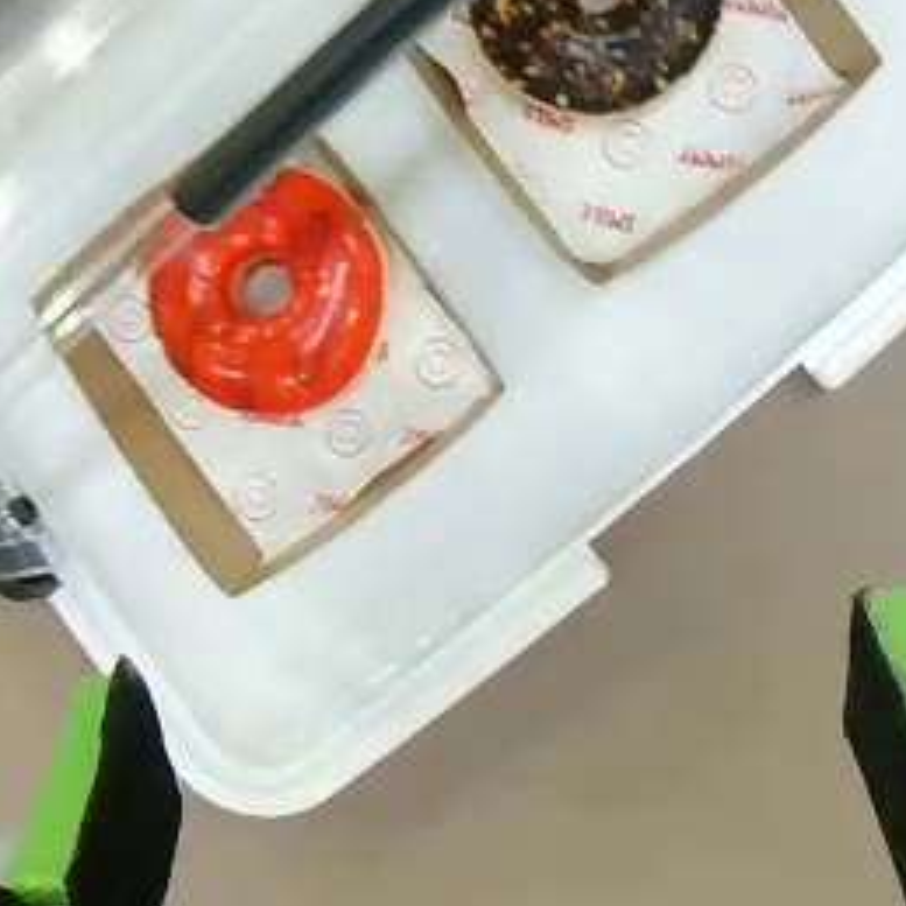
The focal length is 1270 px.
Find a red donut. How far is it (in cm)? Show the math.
Pixel: (260, 358)
Edges: (183, 374), (373, 237)
Span in pixels = √((373 − 183)² + (374 − 237)²) = 234 px
Physical span ≈ 8.7 cm
Distance = focal length × physical span ÷ span in pixels = 1270 × 8.7 ÷ 234 = 47.2 cm
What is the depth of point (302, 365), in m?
0.453
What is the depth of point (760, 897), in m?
0.431
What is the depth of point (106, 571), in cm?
47.6
